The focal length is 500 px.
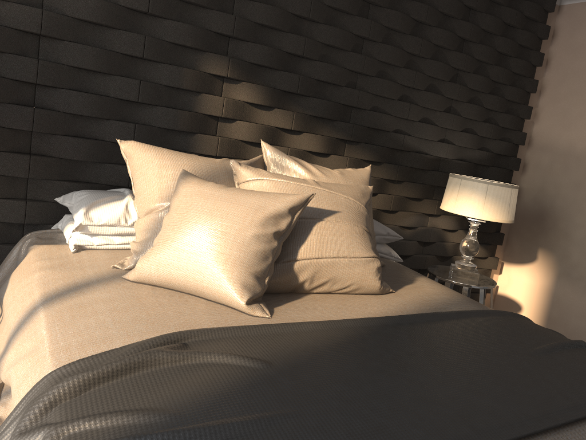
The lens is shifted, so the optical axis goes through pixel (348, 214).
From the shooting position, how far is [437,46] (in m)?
3.25

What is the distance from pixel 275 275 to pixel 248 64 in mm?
1326

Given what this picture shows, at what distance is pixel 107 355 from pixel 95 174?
1.40 metres

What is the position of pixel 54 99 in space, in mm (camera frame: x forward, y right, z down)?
(2159, -1259, -493)

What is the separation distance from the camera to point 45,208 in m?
2.21

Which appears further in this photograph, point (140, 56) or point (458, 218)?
point (458, 218)

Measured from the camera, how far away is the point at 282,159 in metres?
2.24

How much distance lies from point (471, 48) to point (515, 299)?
1.98 meters

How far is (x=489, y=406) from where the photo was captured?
1207 mm

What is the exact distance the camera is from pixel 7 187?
2132mm

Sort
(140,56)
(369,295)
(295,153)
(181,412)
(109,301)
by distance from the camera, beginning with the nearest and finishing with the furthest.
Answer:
(181,412)
(109,301)
(369,295)
(140,56)
(295,153)

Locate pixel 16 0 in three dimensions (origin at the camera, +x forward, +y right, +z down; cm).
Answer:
(201, -133, -85)

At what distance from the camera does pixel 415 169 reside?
11.1 feet

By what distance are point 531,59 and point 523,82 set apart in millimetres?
181

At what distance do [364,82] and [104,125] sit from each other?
4.77 ft

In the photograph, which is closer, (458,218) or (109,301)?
(109,301)

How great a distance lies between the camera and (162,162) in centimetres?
191

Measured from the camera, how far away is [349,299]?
6.09 ft

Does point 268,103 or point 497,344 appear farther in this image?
point 268,103

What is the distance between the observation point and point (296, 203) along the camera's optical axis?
1.70 metres

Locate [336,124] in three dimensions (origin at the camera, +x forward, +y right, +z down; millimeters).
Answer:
(2944, -67, -531)

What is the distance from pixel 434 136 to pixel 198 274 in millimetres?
2208

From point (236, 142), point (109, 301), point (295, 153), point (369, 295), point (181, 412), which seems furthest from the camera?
point (295, 153)
